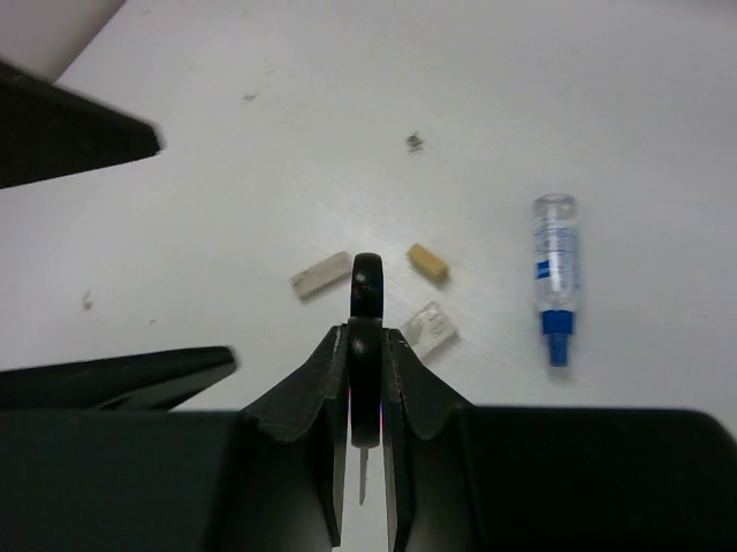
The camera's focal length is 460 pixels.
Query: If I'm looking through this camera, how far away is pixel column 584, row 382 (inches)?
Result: 12.5 inches
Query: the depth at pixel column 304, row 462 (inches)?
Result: 2.1 inches
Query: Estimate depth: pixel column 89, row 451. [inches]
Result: 1.3 inches
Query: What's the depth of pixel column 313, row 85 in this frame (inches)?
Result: 18.6 inches
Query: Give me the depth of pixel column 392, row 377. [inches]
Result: 3.9 inches
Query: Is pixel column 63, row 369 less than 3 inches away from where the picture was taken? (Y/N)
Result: N
